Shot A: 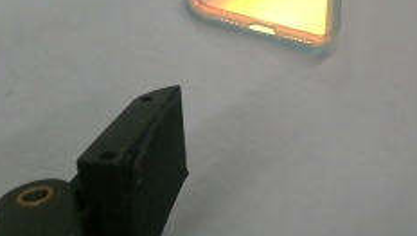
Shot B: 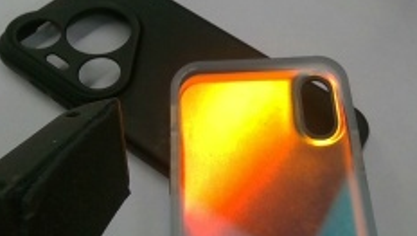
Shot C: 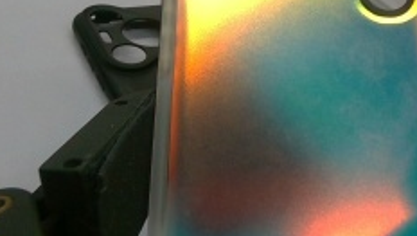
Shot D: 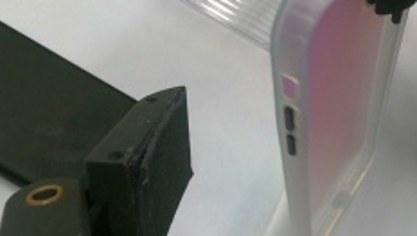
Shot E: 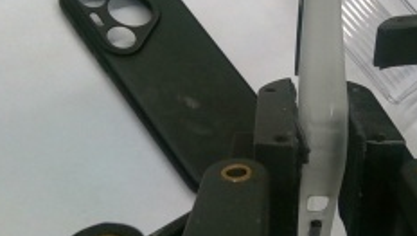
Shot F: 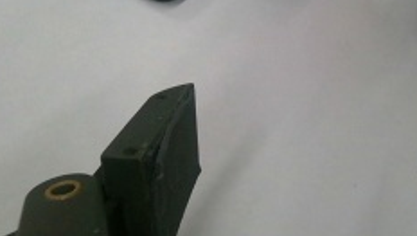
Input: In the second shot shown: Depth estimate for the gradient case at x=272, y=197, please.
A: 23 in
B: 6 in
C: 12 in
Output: B
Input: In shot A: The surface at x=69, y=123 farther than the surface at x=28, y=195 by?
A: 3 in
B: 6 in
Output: A
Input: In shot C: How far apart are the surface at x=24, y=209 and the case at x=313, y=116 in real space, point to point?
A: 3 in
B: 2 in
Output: B
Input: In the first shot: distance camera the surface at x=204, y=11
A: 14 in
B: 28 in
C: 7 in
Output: C
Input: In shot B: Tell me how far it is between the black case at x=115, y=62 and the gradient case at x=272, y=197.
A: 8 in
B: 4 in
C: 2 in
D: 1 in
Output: B
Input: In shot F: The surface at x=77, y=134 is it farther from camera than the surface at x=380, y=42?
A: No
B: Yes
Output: A
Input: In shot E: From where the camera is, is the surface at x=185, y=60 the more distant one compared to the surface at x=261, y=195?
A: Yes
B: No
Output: A
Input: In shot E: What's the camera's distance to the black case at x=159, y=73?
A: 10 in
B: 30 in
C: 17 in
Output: A
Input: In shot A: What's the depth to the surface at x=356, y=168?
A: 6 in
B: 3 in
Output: A
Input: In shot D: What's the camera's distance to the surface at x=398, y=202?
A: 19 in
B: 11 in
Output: B
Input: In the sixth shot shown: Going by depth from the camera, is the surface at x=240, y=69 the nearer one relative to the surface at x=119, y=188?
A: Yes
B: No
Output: B
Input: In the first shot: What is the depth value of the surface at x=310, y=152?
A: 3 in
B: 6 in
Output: B
